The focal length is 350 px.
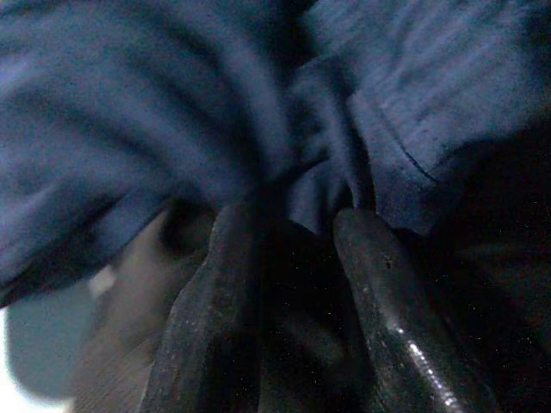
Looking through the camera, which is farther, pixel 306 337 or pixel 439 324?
pixel 306 337

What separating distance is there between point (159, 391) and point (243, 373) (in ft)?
0.04

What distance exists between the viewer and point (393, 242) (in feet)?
0.25

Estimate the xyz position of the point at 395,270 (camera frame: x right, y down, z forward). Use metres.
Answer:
(0.023, 0.012, 0.067)

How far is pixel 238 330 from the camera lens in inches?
2.40

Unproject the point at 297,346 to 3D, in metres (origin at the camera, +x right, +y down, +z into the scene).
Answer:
(0.005, 0.036, 0.089)

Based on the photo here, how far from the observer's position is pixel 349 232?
8.1cm

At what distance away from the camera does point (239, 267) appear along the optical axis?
69 mm

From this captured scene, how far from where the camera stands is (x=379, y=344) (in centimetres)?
6.2

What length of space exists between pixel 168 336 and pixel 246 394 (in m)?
0.02

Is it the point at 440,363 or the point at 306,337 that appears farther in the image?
the point at 306,337

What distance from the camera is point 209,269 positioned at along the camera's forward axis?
6.8cm

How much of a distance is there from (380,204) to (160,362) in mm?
83

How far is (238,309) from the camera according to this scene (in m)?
0.06

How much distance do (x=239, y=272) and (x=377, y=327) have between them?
0.090 feet

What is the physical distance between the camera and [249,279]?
2.68 inches

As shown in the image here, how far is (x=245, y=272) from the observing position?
0.07 m

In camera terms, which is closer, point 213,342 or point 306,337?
point 213,342

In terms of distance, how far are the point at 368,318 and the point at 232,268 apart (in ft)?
0.09

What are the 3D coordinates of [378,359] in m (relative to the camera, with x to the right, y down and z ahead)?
(0.018, 0.028, 0.063)
